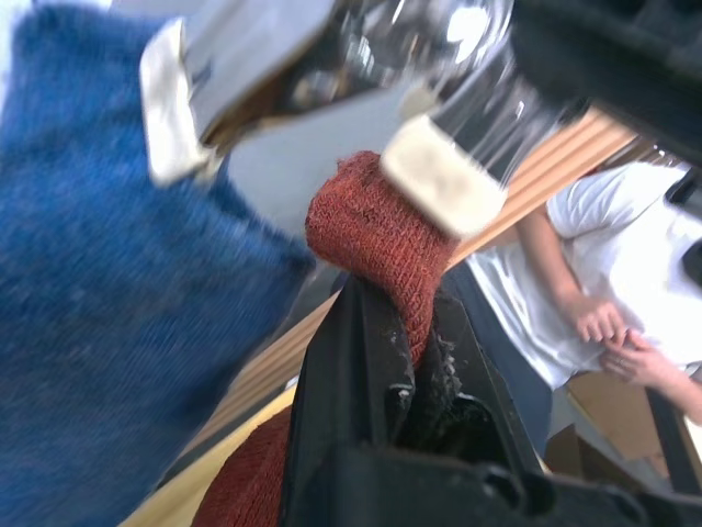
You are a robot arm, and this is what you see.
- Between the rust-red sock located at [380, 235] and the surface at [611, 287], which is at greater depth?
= surface at [611, 287]
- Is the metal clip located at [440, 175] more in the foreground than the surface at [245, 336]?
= yes
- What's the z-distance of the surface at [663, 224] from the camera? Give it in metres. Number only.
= 0.738
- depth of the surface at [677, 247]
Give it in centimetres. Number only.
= 72.4
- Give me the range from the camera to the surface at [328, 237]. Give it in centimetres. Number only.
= 7.2
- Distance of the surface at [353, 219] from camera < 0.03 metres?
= no
